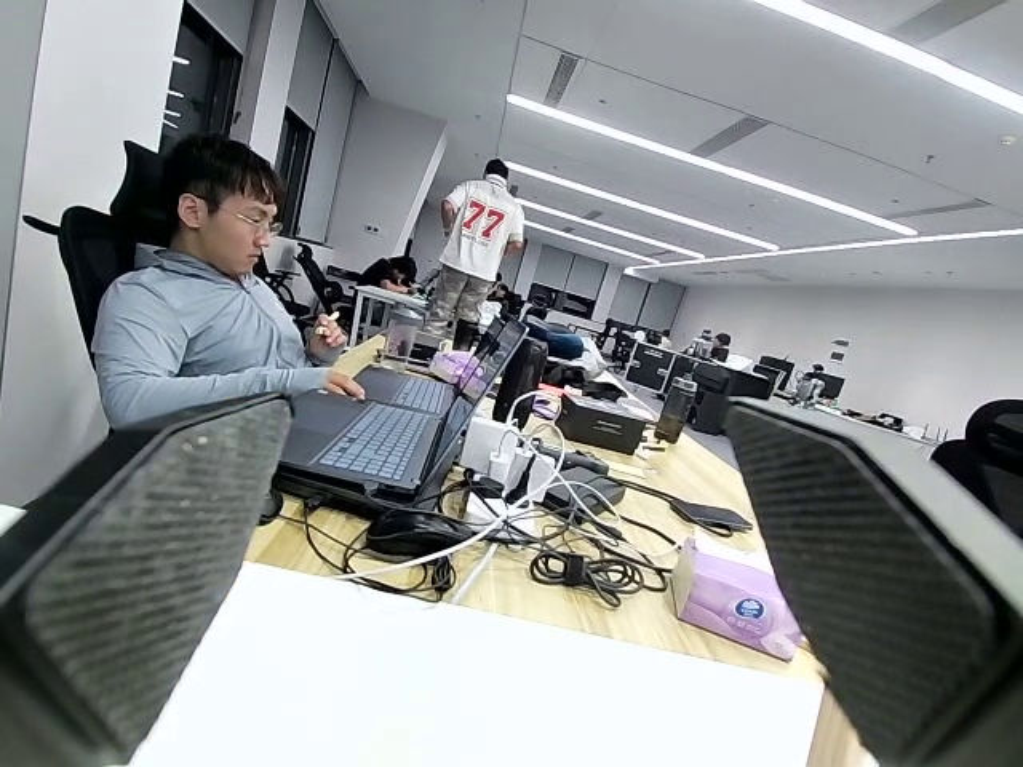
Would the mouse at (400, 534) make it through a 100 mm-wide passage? yes
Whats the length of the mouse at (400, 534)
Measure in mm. 118 mm
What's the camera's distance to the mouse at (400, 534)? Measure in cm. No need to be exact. 52 cm
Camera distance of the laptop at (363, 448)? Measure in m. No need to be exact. 0.72 m
